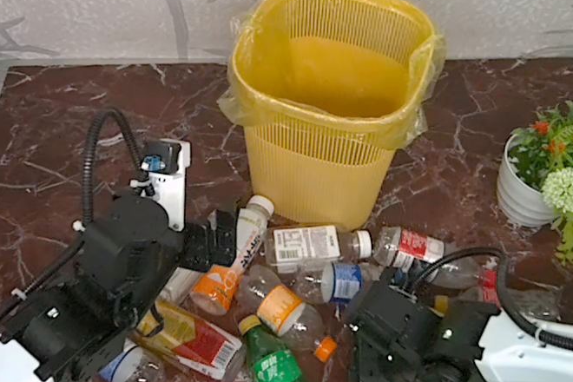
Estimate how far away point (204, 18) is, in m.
1.191
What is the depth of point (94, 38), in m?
1.228
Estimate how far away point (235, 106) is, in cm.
88.7
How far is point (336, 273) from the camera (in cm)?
88.4
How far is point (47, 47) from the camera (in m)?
1.243
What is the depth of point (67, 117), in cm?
115.4
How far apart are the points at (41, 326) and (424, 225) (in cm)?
64.8
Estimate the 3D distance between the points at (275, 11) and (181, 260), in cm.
41.0
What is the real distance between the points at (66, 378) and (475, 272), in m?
0.626
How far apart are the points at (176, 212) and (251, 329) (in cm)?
29.2
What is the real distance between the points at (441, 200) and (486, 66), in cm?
33.2
